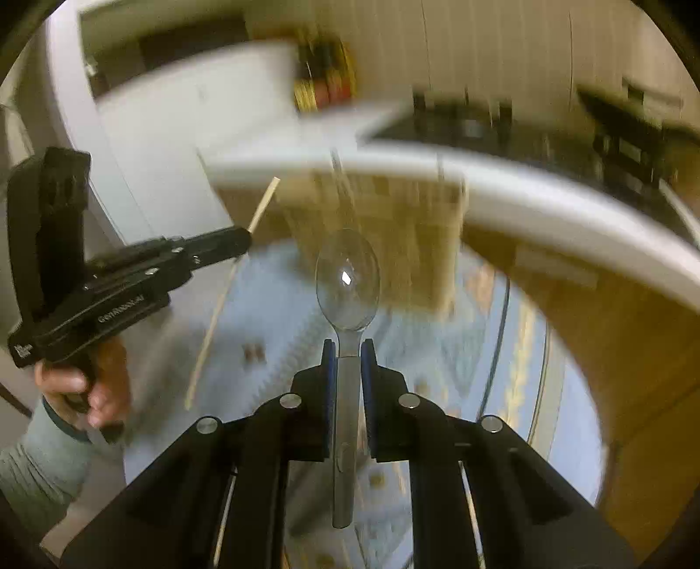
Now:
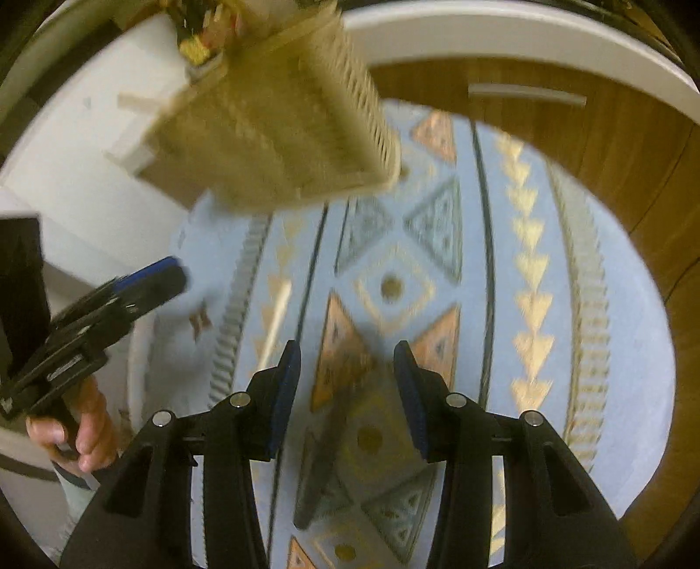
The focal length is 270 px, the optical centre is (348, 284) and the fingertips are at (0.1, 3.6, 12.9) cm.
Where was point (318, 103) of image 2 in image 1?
[428, 256]
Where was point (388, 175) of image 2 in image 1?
[442, 308]
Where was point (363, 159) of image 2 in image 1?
[432, 294]
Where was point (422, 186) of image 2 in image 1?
[461, 322]
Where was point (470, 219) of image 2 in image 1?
[484, 356]
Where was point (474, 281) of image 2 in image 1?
[474, 396]
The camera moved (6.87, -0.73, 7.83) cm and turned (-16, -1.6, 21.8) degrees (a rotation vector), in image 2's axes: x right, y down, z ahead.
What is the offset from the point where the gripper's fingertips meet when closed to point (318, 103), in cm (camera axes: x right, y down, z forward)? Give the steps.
In image 1: (428, 256)
Lens distortion: too large to triangulate
Depth by eye ≈ 13.3 cm
Right of the camera ≈ -1.8 cm
Down from the camera ≈ -10.7 cm
From the fingertips = (right, down, depth) - fingertips = (-1.8, -10.7, 13.3) - (0.1, 3.6, 12.9) = (-1.9, -14.3, 0.4) cm
If I closed now, would that point be between the fingertips? no
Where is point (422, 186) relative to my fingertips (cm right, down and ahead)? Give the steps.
In image 1: (461, 322)
Lens distortion: too large to triangulate
Depth by eye ≈ 19.7 cm
Right of the camera ≈ 5.9 cm
Down from the camera ≈ -7.8 cm
From the fingertips = (right, down, depth) - fingertips = (5.9, -7.8, 19.7) - (0.1, 3.6, 12.9) = (5.8, -11.4, 6.8) cm
If I closed now, would that point be between the fingertips? no
